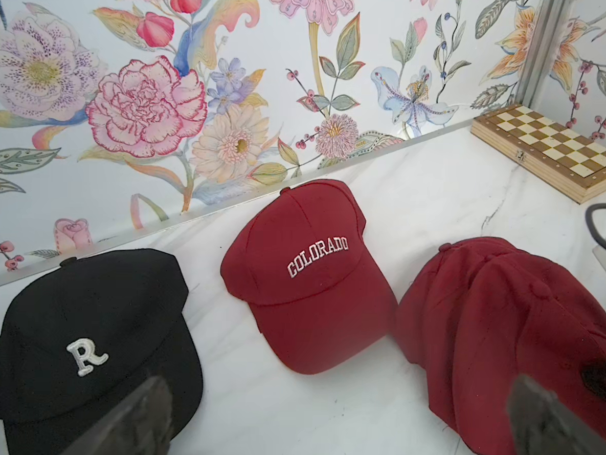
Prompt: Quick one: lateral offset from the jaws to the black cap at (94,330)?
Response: 23.4 cm to the left

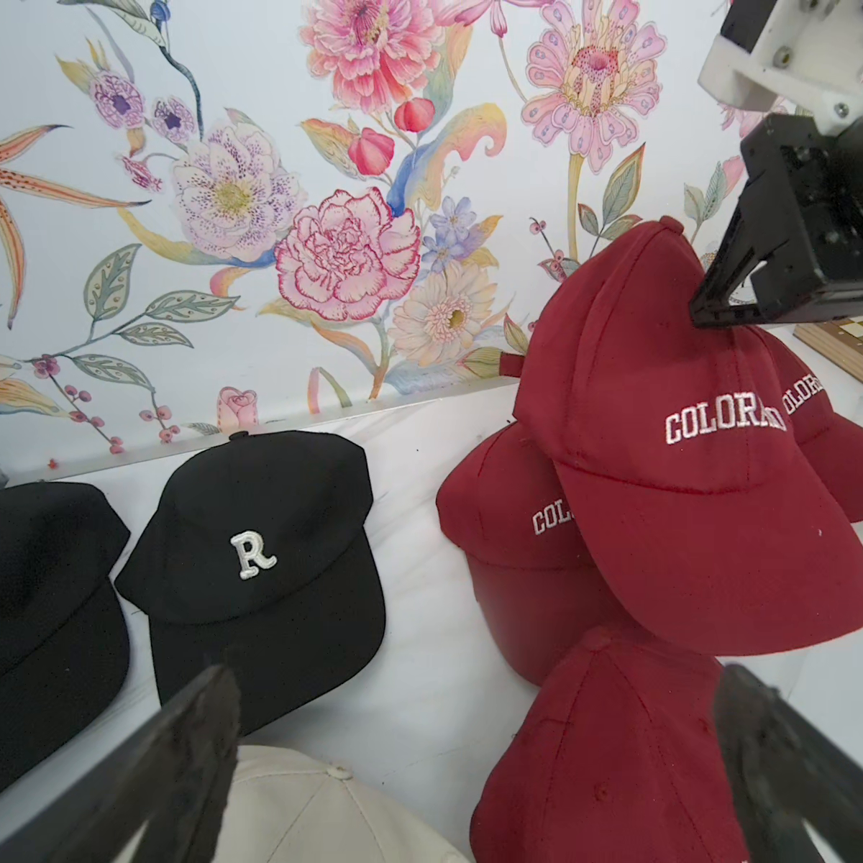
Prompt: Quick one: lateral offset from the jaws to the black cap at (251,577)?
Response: 16.5 cm to the left

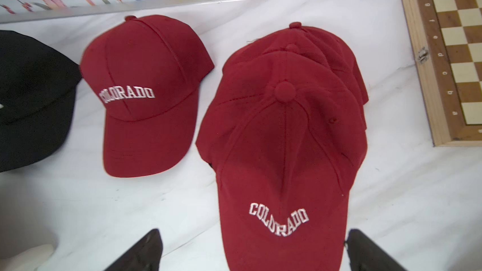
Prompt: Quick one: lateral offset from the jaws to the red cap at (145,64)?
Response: 14.0 cm to the left

